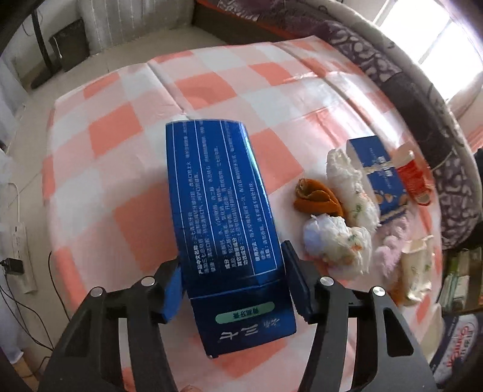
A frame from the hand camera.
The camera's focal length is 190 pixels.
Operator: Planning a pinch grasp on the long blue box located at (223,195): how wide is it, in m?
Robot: 0.055
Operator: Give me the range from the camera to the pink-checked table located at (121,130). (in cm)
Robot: 14.5
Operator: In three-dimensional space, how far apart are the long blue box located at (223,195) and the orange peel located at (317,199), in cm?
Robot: 8.4
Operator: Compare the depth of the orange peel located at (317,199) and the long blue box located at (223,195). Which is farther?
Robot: orange peel
